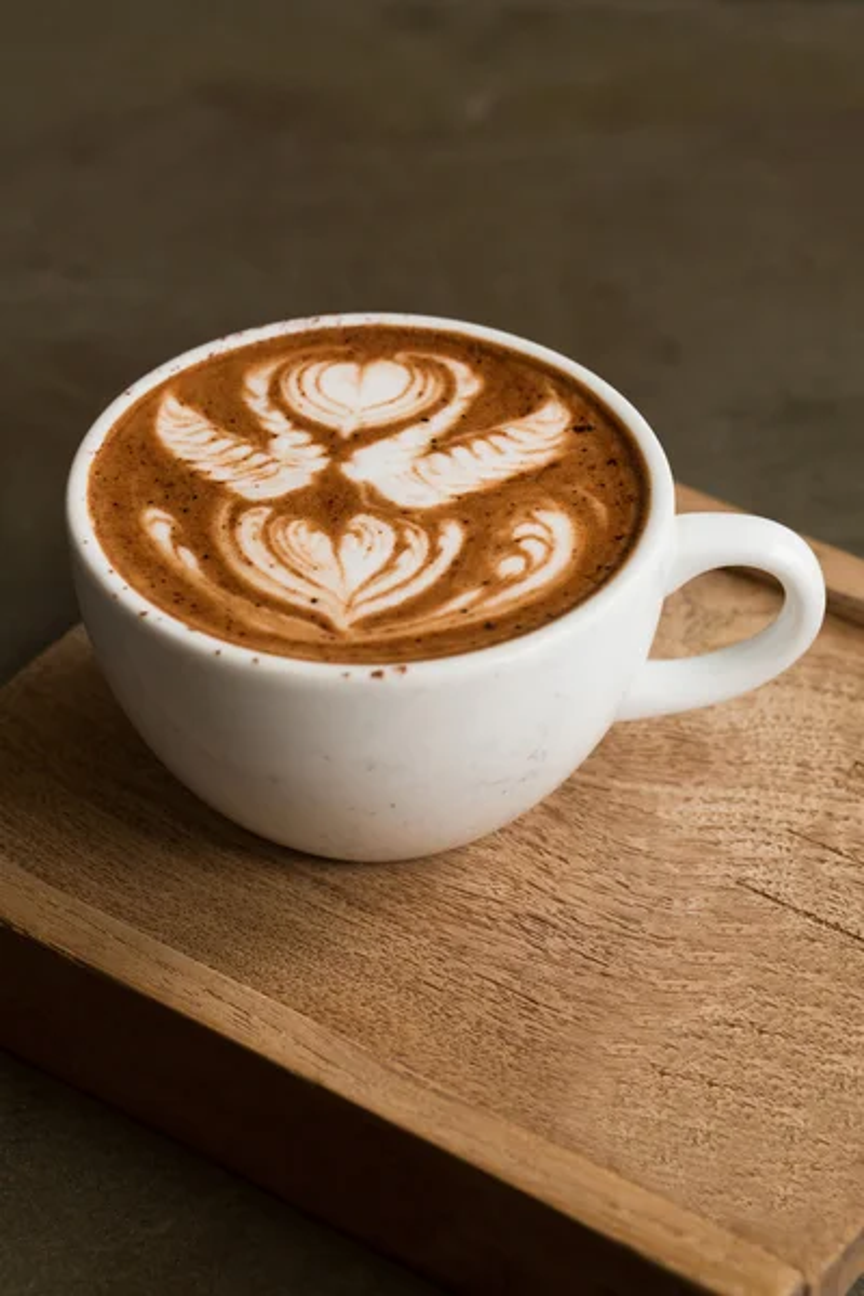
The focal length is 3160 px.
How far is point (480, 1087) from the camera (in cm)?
51.4
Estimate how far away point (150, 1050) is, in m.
0.531
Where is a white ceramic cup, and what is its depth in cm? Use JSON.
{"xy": [430, 711], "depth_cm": 50.0}
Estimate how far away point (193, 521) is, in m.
0.526
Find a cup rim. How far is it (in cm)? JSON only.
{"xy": [413, 666], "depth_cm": 49.7}
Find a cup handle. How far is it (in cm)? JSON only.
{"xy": [750, 653], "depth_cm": 54.4}
